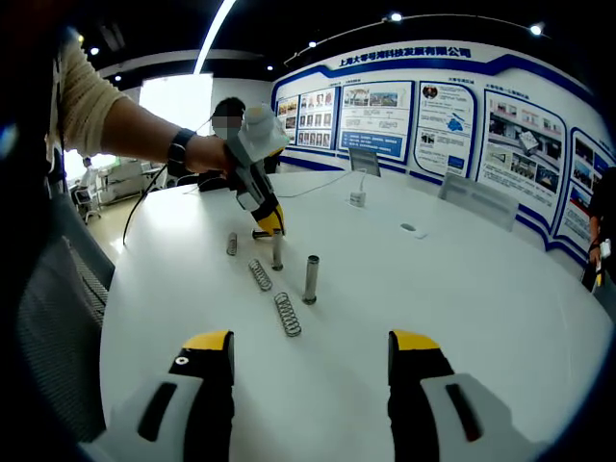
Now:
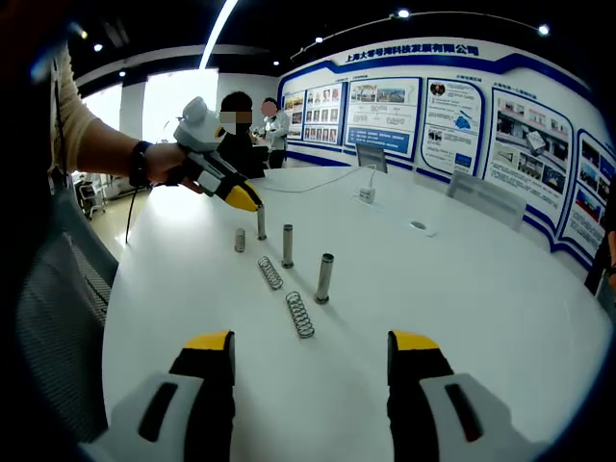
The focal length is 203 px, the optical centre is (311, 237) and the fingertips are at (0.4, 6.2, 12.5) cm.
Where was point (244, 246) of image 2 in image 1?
[236, 250]
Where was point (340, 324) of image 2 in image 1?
[328, 324]
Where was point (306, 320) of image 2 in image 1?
[293, 319]
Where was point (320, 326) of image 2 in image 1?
[308, 326]
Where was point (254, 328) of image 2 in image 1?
[245, 328]
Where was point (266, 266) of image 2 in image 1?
[256, 268]
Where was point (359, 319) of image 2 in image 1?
[346, 318]
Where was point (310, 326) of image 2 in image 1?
[297, 325]
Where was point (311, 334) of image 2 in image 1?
[298, 333]
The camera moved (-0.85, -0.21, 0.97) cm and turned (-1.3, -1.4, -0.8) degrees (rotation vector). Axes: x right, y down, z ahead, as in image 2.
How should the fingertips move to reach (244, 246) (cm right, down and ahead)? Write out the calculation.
Same point in image 1: (236, 250)
Lens distortion: small
Without the rotation = (236, 250) rotated by (1.3, 1.4, 0.8) degrees = (242, 244)
Disparity in x = 242 - 244 = -2 px, too small to triangulate
Depth by eye ≈ 29.6 cm
Right of the camera ≈ -10.2 cm
Down from the camera ≈ 1.4 cm
Offset = (right, down, depth) - fingertips = (-10.2, 1.4, 29.6) - (0.4, 6.2, 12.5) = (-10.6, -4.8, 17.1) cm
Between the fingers? no
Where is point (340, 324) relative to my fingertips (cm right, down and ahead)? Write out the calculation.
Same point in image 1: (328, 324)
Lens distortion: small
Without the rotation = (328, 324) rotated by (1.3, 1.4, 0.8) degrees = (332, 319)
Disparity in x = 332 - 340 = -8 px, too small to triangulate
Depth by eye ≈ 18.7 cm
Right of the camera ≈ 2.8 cm
Down from the camera ≈ 8.6 cm
Offset = (right, down, depth) - fingertips = (2.8, 8.6, 18.7) - (0.4, 6.2, 12.5) = (2.4, 2.4, 6.2) cm
Between the fingers? no
